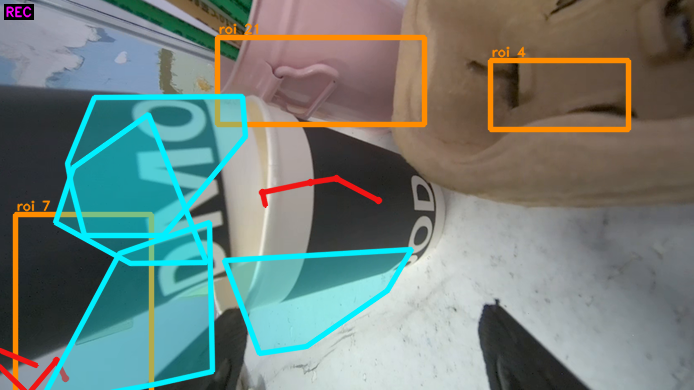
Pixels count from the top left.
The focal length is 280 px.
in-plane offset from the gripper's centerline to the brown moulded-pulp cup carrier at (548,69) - right 7.5 cm / up 6.8 cm
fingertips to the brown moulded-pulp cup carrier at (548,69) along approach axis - 4.9 cm
